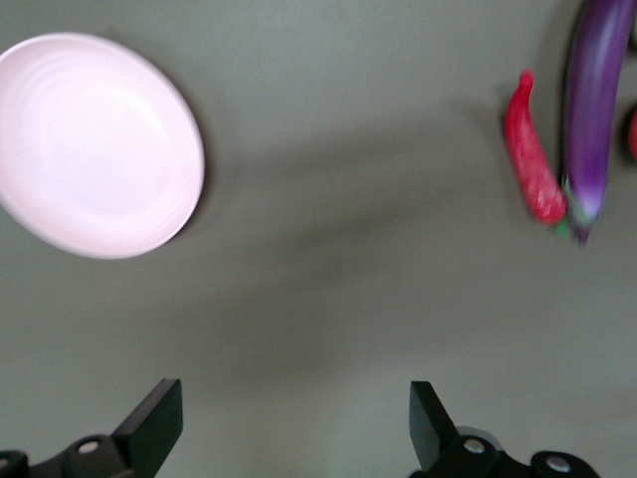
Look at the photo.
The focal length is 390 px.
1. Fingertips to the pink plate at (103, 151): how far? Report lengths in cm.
31.8 centimeters
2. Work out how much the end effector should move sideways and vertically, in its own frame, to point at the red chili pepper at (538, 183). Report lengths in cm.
22.3 centimeters right, 10.2 centimeters up
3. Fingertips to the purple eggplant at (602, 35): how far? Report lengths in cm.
36.8 centimeters
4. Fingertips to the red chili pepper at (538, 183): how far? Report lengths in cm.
33.0 centimeters
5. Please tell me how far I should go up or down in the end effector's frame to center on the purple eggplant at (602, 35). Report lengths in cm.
21.9 centimeters up
